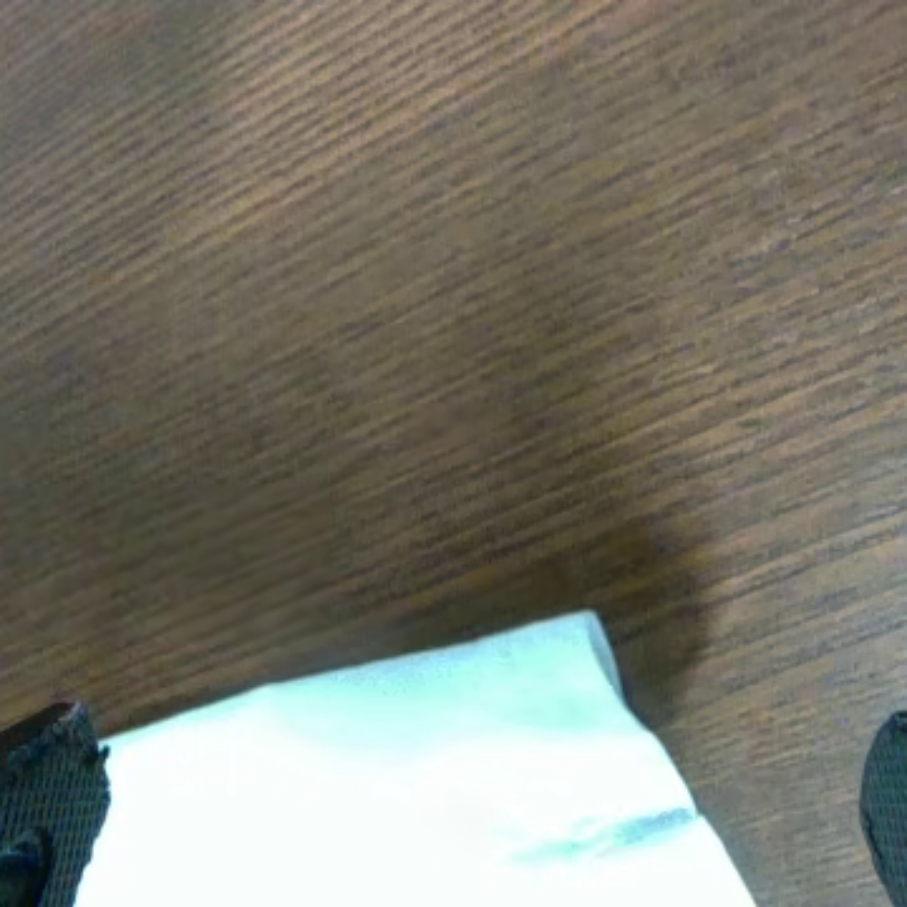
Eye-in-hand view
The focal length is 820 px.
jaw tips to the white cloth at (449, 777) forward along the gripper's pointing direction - 3.2 cm
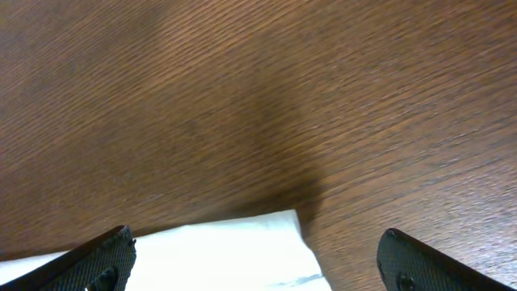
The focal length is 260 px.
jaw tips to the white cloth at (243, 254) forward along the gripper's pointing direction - 3.1 cm
